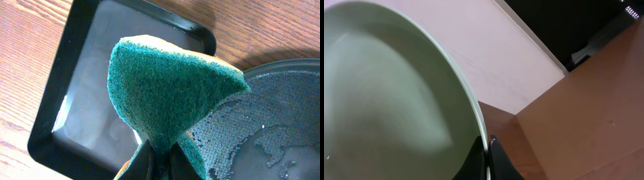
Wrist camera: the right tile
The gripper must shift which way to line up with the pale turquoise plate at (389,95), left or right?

left

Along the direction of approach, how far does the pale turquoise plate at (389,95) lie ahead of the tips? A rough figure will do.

4 centimetres

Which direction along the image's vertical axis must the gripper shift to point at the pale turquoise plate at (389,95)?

up

